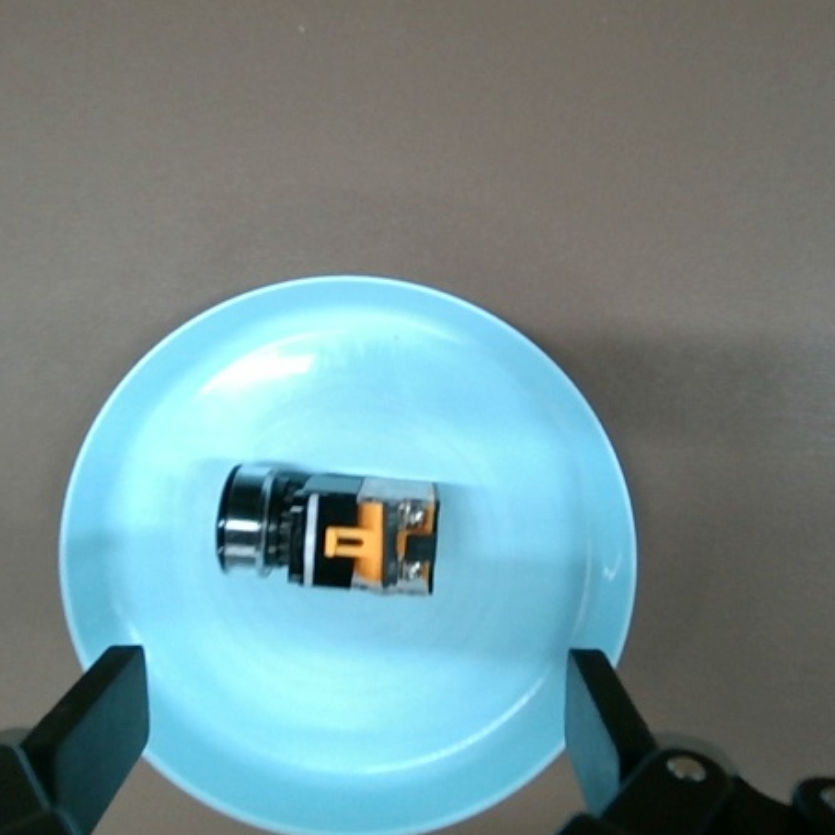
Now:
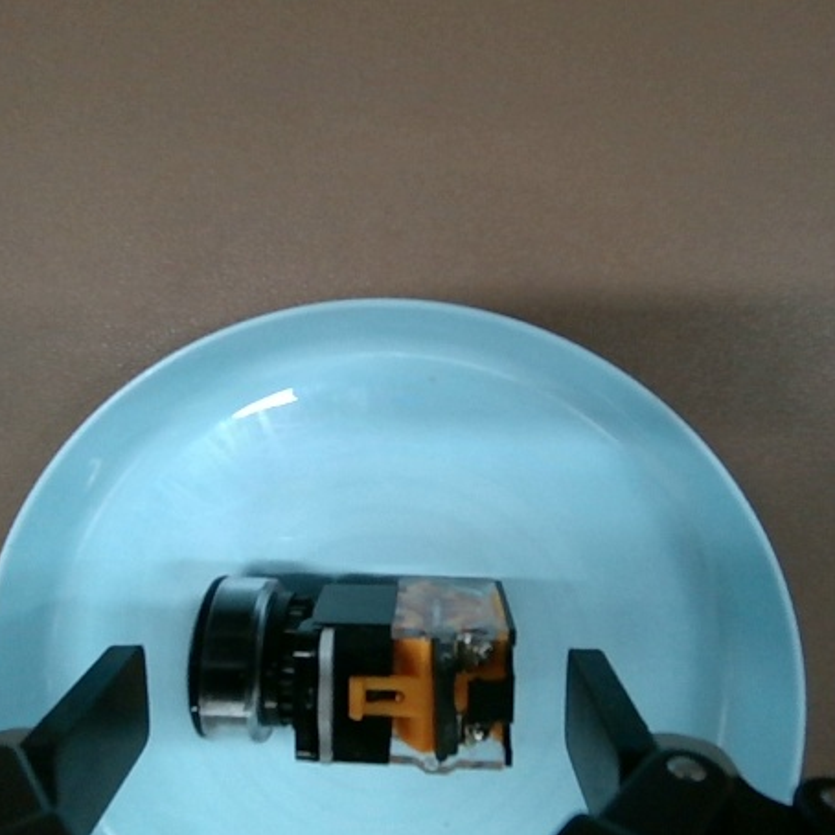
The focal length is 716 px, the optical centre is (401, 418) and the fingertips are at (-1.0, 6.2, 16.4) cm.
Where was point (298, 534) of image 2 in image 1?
[295, 441]
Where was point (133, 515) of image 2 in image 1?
[175, 423]
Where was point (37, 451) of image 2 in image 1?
[108, 375]
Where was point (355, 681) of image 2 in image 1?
[331, 530]
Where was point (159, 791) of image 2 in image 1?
[189, 619]
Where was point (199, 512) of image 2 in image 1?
[224, 422]
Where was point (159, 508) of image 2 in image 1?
[194, 418]
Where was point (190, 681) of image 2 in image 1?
[218, 532]
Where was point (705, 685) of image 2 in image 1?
[572, 554]
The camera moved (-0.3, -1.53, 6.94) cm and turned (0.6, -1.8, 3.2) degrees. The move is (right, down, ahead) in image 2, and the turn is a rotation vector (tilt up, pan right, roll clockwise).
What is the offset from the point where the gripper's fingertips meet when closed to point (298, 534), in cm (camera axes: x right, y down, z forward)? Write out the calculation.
Same point in image 1: (295, 441)
Lens distortion: small
Corrected for the turn = (295, 441) rotated by (-0.6, 1.8, -3.2) degrees = (319, 454)
Shift in y = 454 − 534 = -80 px
Pixels from centre = 454 − 418 = 36 px
Depth = (focal length × move down − pixels from centre × move ahead) ÷ shift = (716 × (-1.53) − 36 × 6.94) ÷ (-80) = (-1095.48 − 249.84) ÷ (-80) = -1345.32 ÷ (-80) = 16.8 cm
Right of the camera = (x − centre x) × depth ÷ focal length = (298 − 401) × 16.8 ÷ 716 = -2.4 cm
Down from the camera = (y − centre y) × depth ÷ focal length = (534 − 418) × 16.8 ÷ 716 = 2.7 cm
From the fingertips = (right, down, depth) − fingertips = (-2.4, 2.7, 16.8) − (-1.0, 6.2, 16.4) = (-1.4, -3.5, 0.4) cm
Would closing now pinch that exact spot? no
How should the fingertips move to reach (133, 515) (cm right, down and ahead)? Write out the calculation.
Same point in image 1: (175, 423)
Lens distortion: small
Corrected for the turn = (175, 423) rotated by (-0.6, 1.8, -3.2) degrees = (200, 442)
Shift in y = 442 − 515 = -73 px
Pixels from centre = 442 − 418 = 24 px
Depth = (focal length × move down − pixels from centre × move ahead) ÷ shift = (716 × (-1.53) − 24 × 6.94) ÷ (-73) = (-1095.48 − 166.56) ÷ (-73) = -1262.04 ÷ (-73) = 17.3 cm
Right of the camera = (x − centre x) × depth ÷ focal length = (133 − 401) × 17.3 ÷ 716 = -6.5 cm
Down from the camera = (y − centre y) × depth ÷ focal length = (515 − 418) × 17.3 ÷ 716 = 2.3 cm
From the fingertips = (right, down, depth) − fingertips = (-6.5, 2.3, 17.3) − (-1.0, 6.2, 16.4) = (-5.5, -3.9, 0.9) cm
Would closing now pinch that exact spot? no
